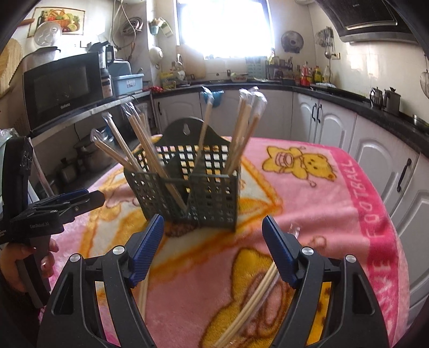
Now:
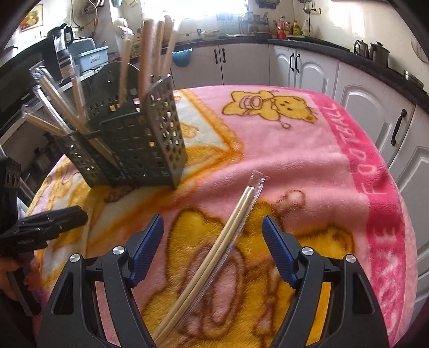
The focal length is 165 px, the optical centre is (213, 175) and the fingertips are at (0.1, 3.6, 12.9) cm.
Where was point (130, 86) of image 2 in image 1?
[205, 143]
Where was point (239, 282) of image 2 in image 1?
[283, 296]
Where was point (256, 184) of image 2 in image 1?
[293, 231]
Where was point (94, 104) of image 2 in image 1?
[162, 148]
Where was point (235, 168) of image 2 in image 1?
[278, 219]
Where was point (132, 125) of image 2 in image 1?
[218, 183]
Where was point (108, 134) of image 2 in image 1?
[193, 185]
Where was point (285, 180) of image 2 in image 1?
[313, 228]
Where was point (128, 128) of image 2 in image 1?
[213, 185]
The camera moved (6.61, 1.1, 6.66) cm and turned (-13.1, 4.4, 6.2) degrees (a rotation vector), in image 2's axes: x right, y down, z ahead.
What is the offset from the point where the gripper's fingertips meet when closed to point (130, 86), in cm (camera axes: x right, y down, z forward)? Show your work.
In image 1: (205, 143)
Lens distortion: too large to triangulate
Depth by eye ≈ 17.0 cm
Right of the camera ≈ -10.6 cm
Down from the camera ≈ -11.6 cm
Offset = (right, down, depth) - fingertips = (-10.6, -11.6, 17.0) - (0.1, 3.6, 12.9) = (-10.7, -15.2, 4.1) cm
Would the fingertips close on that exact spot? no
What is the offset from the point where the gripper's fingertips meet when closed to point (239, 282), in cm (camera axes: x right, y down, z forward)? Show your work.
In image 1: (283, 296)
Lens distortion: too large to triangulate
Depth by eye ≈ 11.8 cm
Right of the camera ≈ 2.3 cm
Down from the camera ≈ 9.1 cm
Offset = (right, down, depth) - fingertips = (2.3, 9.1, 11.8) - (0.1, 3.6, 12.9) = (2.2, 5.5, -1.1) cm
Would the fingertips close on that exact spot? no
